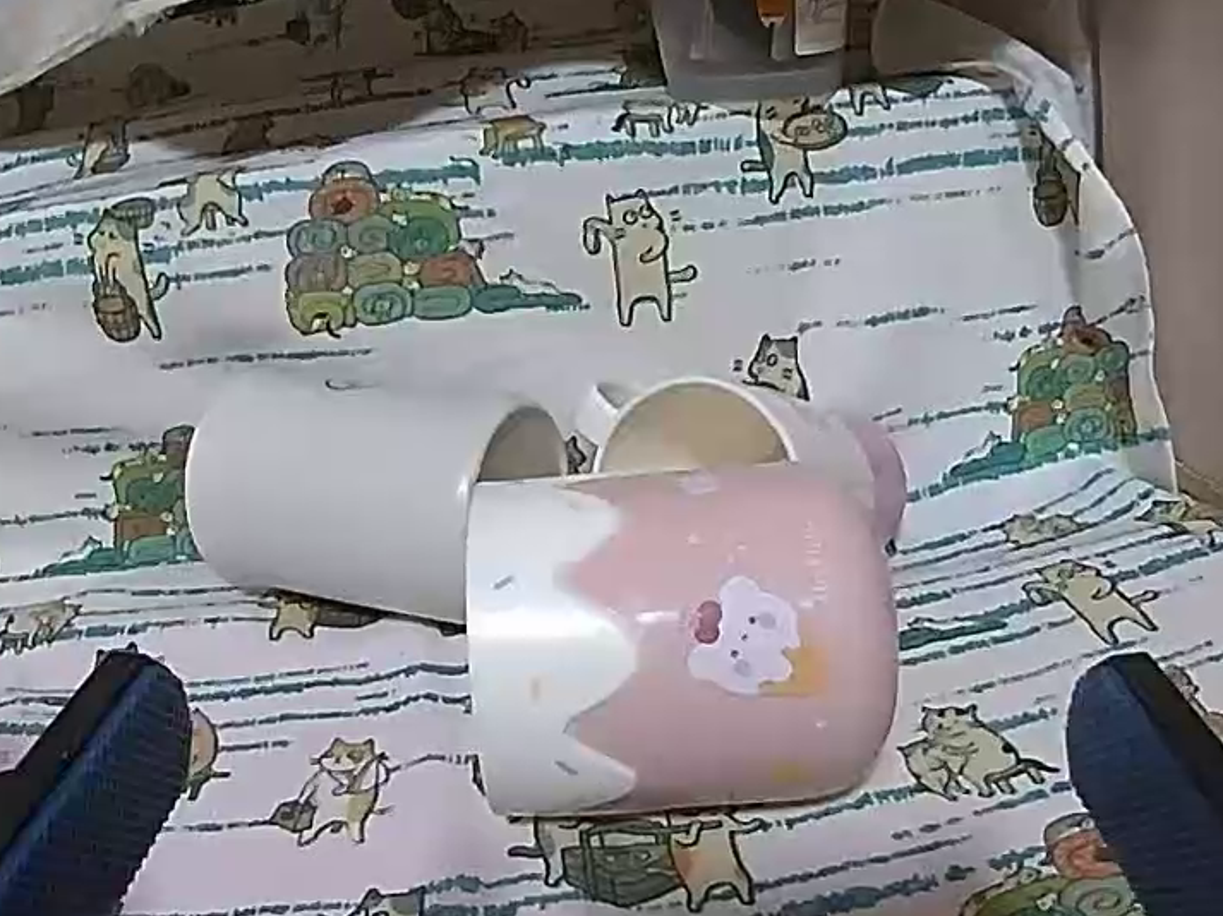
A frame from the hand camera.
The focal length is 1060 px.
<question>Turn the picture a quarter turn clockwise: would the white cup @ column 333, row 494 be below or above the pink-and-white cup @ column 676, row 640?
Options: below | above</question>
<answer>above</answer>
<question>In a mirror-image copy of the picture, is the pink-and-white cup @ column 676, row 640 farther right than the white cup @ column 333, row 494?
Options: no | yes</question>
<answer>no</answer>
<question>If the camera were focused on the pink-and-white cup @ column 676, row 640, would switching to the white cup @ column 333, row 494 mean focusing nearer?
Options: yes | no</question>
<answer>no</answer>
